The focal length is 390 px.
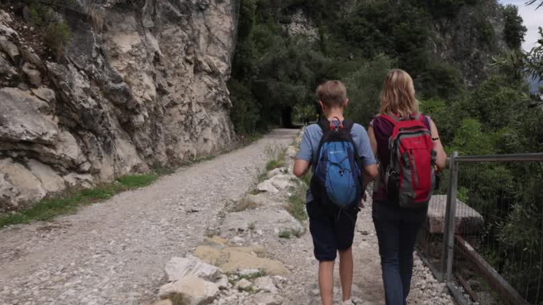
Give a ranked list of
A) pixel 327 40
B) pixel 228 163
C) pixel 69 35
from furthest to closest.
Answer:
pixel 327 40 → pixel 228 163 → pixel 69 35

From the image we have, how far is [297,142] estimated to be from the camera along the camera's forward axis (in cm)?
2041

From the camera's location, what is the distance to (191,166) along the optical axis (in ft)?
48.2

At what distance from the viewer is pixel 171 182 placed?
10.9 metres

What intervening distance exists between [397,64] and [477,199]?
44.0 meters

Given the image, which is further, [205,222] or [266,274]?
[205,222]

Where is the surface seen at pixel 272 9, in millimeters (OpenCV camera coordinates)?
(192, -16013, 44463)

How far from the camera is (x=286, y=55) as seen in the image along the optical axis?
31.6 metres

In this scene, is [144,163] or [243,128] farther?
[243,128]

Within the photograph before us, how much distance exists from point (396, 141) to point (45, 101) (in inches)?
317

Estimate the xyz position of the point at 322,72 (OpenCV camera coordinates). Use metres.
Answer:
(4.67, -7.26, 35.53)

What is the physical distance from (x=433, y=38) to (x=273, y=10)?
2289 cm

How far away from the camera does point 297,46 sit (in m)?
33.7

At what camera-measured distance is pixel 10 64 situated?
311 inches

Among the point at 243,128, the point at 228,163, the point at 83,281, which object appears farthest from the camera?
the point at 243,128

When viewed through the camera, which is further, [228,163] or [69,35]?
[228,163]

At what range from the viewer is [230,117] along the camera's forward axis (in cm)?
2496

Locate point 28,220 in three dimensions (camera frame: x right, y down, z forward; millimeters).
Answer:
(-3922, 1097, 6424)

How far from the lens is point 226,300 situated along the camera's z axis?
11.6 feet

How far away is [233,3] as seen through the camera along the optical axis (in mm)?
23487

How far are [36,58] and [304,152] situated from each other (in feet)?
25.6

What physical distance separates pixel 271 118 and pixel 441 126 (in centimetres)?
1987

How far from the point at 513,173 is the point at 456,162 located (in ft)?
2.04
